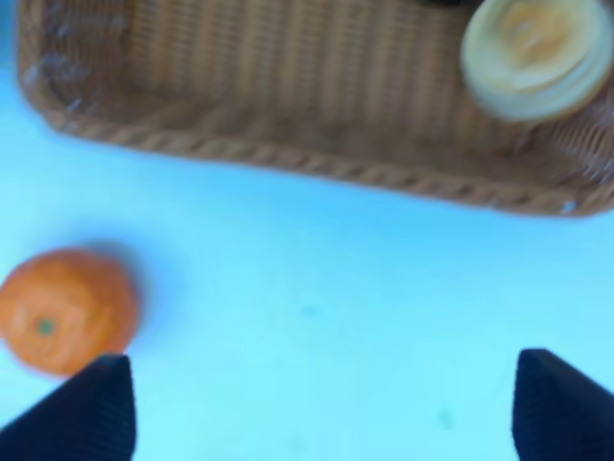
Q: how to center the jaws on the peach at (x=537, y=53)? left or right, up or down, how much
Report lengths in centimeters. Answer in JSON. Positive means right and down.
A: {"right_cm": 10.9, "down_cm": -4.7}
Q: Robot, how far forward along the tool axis is the peach at (x=537, y=53) from your fingertips in centimeters? Answer in JSON.
A: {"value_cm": 19.7}
